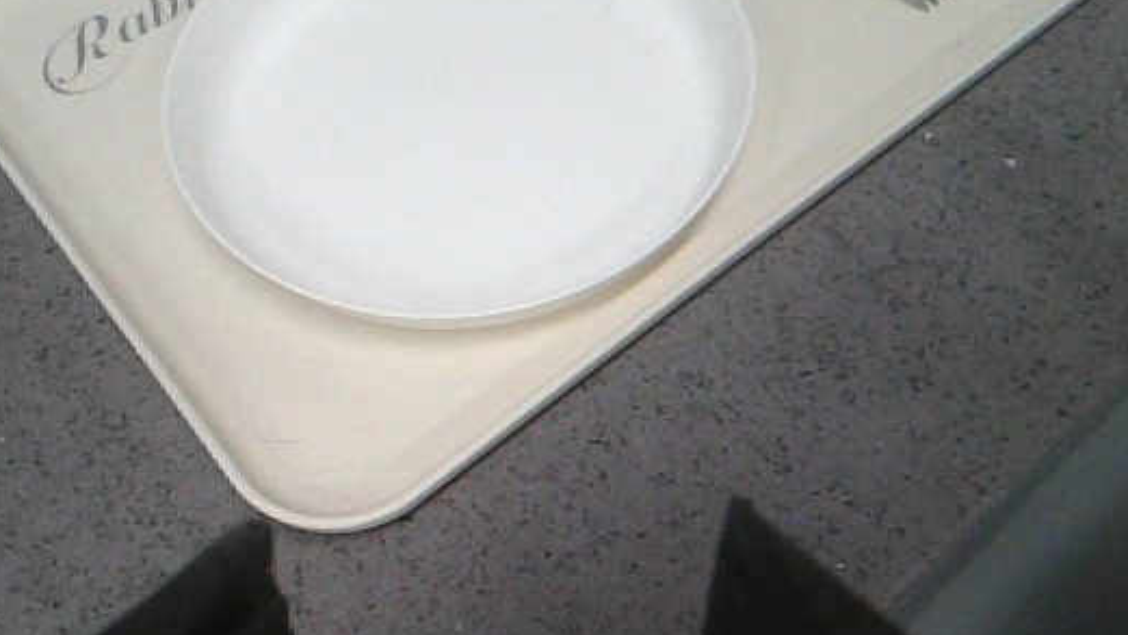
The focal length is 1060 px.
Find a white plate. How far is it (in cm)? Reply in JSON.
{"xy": [455, 100], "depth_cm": 34.7}
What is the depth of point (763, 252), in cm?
31.5
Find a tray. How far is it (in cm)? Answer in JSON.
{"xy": [336, 419], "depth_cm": 29.4}
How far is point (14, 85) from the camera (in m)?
0.366
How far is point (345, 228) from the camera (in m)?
0.324
